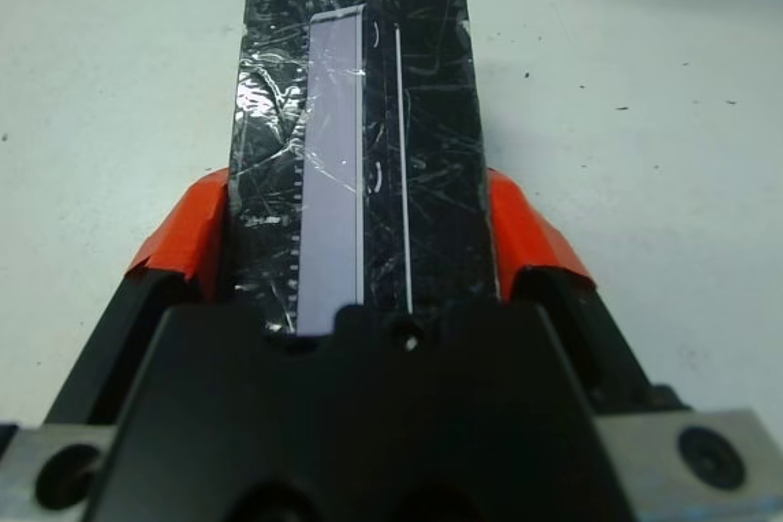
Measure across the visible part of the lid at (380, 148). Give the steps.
Real span ≈ 6.6 cm
Endpoints: (231, 158), (482, 142)
Span in pixels = √((482 - 231)² + (158 - 142)²) = 252 px
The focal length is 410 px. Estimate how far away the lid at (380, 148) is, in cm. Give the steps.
Depth = focal length · real span / span in pixels = 410 · 6.6 / 252 = 10.7 cm
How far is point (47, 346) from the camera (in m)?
0.135
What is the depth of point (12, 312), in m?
0.140
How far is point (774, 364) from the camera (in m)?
0.118
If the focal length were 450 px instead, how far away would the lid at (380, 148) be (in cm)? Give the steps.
Depth = focal length · real span / span in pixels = 450 · 6.6 / 252 = 11.8 cm
